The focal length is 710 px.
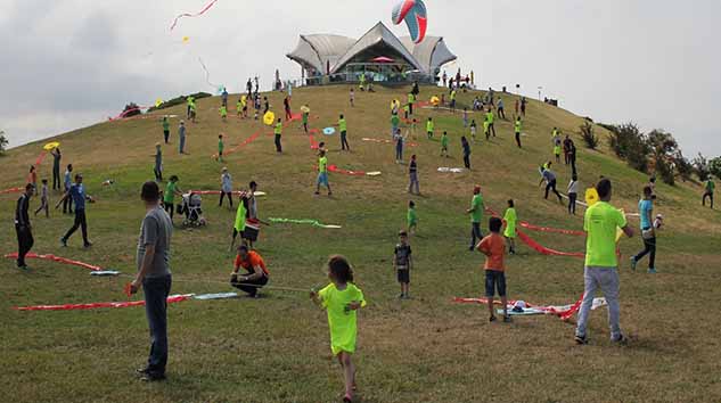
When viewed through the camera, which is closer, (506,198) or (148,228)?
(148,228)

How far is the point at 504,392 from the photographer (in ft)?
25.3

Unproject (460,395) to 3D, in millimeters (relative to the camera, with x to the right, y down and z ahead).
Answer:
(1077, 2086, 7598)

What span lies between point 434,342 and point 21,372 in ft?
17.4

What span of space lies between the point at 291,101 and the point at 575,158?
24.8 metres

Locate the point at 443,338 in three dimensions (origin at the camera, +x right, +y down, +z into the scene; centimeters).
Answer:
(121, 199, 1027)

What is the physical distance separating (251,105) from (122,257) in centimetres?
3964

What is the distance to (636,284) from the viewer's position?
15578 mm

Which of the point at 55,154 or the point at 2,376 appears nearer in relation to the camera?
the point at 2,376

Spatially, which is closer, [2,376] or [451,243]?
[2,376]

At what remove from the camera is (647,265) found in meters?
19.0

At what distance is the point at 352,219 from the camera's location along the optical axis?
26734mm

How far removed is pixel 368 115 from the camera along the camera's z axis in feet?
171

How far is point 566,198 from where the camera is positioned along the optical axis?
34406mm

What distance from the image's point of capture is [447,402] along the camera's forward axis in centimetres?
736

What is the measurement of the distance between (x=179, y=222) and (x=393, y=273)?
10126 mm

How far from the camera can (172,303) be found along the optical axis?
41.4 feet

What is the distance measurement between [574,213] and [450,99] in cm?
3247

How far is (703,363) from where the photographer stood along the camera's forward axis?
28.7 feet

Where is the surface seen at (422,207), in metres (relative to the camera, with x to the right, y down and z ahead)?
(2.52, 0.26, 28.94)

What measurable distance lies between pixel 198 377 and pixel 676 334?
22.5ft

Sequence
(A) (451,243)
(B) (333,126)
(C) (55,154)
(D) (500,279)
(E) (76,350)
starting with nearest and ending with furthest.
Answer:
(E) (76,350)
(D) (500,279)
(A) (451,243)
(C) (55,154)
(B) (333,126)

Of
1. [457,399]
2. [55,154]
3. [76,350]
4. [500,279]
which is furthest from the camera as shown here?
[55,154]
